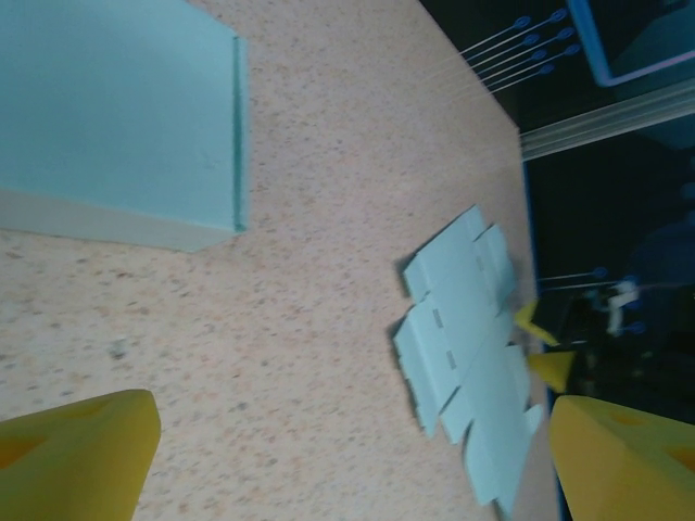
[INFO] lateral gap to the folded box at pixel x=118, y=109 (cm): left 9
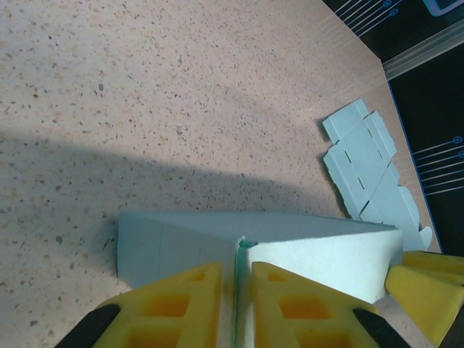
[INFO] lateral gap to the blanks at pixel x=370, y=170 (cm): right 22
